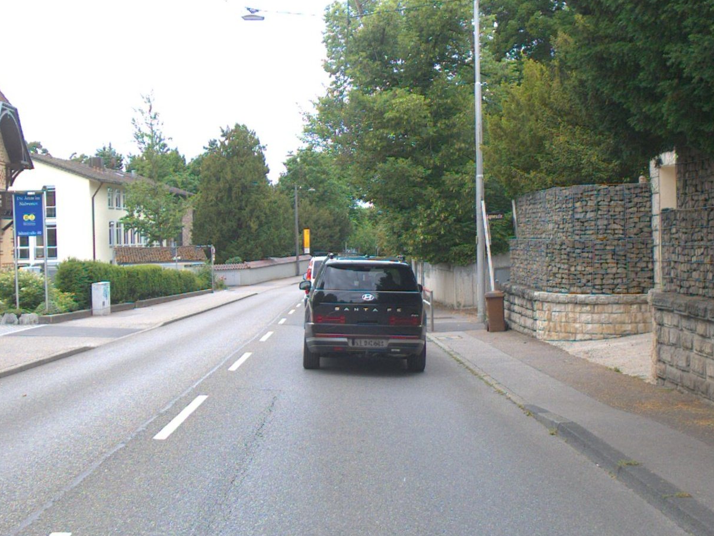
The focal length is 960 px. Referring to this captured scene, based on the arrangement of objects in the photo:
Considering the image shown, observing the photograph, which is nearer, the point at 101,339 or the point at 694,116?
the point at 694,116

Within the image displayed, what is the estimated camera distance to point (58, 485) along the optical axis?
6.64m

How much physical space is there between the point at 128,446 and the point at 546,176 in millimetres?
14722

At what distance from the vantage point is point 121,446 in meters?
8.14

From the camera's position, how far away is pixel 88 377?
14.3 metres

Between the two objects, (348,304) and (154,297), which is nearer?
(348,304)

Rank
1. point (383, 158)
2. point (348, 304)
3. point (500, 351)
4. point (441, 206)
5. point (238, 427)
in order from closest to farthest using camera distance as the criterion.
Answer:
point (238, 427) < point (348, 304) < point (500, 351) < point (441, 206) < point (383, 158)

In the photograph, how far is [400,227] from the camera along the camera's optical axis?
3392 centimetres

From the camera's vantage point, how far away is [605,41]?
30.9 feet

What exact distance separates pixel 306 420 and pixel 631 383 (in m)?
4.98

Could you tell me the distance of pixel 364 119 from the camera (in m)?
32.7

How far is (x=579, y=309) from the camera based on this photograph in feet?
61.0

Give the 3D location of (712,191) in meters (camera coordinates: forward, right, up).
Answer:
(11.60, 4.28, 0.88)

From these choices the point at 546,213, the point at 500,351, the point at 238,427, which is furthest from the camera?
the point at 546,213

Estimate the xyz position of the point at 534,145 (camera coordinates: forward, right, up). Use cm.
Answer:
(2235, 412, 272)

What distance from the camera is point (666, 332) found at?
1220cm

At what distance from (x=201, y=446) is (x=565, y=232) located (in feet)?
41.0

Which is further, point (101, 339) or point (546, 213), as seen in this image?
point (101, 339)

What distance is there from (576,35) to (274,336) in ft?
44.4

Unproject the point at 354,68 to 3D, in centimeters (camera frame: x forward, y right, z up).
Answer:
(3375, -8, 670)

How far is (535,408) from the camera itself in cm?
1092

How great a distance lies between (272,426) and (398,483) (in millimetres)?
2699

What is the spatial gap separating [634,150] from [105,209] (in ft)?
228
